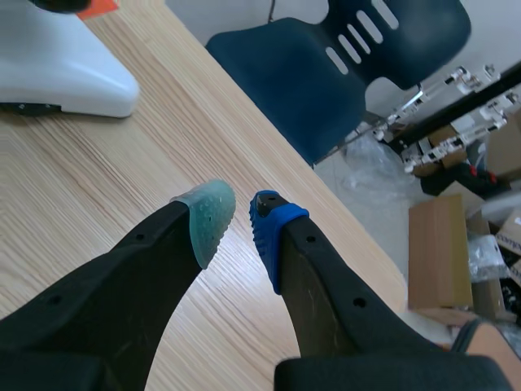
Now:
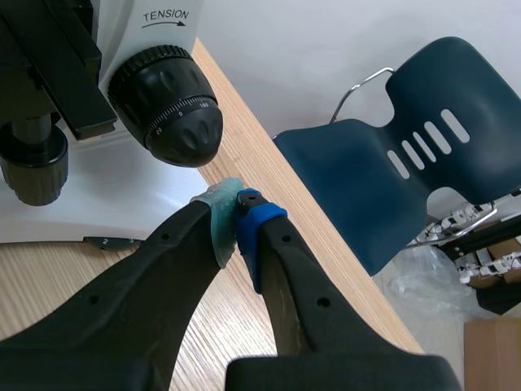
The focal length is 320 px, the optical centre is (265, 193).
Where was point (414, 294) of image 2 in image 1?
[365, 188]
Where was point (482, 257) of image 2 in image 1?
[424, 146]
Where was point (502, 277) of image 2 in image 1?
[441, 163]
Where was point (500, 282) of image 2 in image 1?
[440, 168]
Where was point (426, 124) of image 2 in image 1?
[358, 13]
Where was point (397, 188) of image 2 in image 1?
[337, 85]
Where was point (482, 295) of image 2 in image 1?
[425, 182]
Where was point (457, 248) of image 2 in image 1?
[401, 141]
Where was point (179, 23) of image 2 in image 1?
out of view
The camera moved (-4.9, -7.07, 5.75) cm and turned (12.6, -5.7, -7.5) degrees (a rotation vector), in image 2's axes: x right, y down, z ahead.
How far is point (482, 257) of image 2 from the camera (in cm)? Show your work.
Match in image 1: (424, 146)
Lens distortion: small
With the camera's turn undone = (424, 146) rotated by (-12.6, 5.7, 7.5) degrees = (466, 240)
Disparity in y = 240 - 257 = -17 px
Pixels from centre = 240 - 193 = 47 px
Depth = (focal length · move down - pixels from centre · move ahead) / disparity = (320 · (-7.07) - 47 · 5.75) / (-17) = (-2262.4 - 270.25) / (-17) = -2532.65 / (-17) = 149.0 cm
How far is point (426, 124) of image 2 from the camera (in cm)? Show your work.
Match in image 1: (358, 13)
Lens distortion: small
With the camera's turn undone = (358, 13) rotated by (-12.6, 5.7, 7.5) degrees = (401, 106)
Disparity in x = 401 - 426 = -25 px
Pixels from centre = 401 - 265 = 136 px
Depth = (focal length · move right - pixels from centre · move ahead) / disparity = (320 · (-4.9) - 136 · 5.75) / (-25) = (-1568 - 782) / (-25) = -2350 / (-25) = 94.0 cm
